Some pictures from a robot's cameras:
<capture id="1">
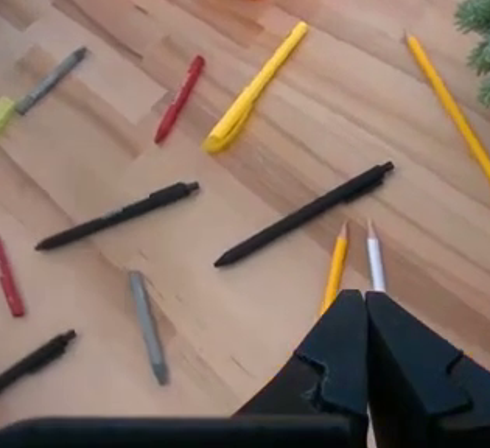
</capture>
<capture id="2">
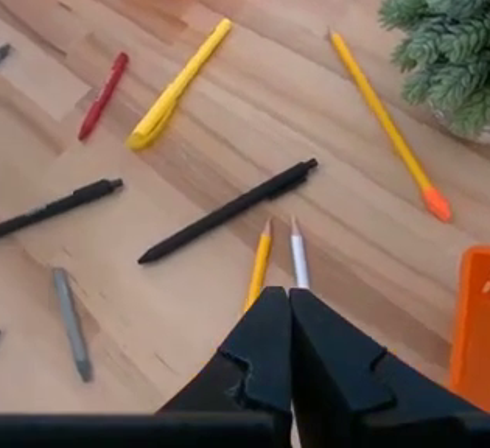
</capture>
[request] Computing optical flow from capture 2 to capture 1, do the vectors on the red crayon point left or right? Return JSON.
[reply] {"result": "right"}
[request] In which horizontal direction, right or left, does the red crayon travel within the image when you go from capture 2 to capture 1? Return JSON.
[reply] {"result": "right"}
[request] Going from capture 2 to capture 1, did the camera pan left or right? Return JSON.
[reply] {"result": "left"}
